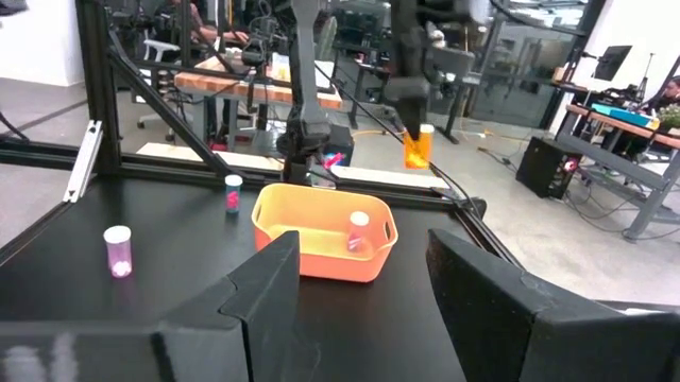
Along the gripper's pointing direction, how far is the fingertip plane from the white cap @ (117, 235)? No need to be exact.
The white cap @ (117, 235): 26 centimeters.
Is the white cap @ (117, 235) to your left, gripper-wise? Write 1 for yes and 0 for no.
1
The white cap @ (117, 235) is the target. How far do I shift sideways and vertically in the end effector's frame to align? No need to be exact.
Move the gripper 27 centimeters left and 14 centimeters down.
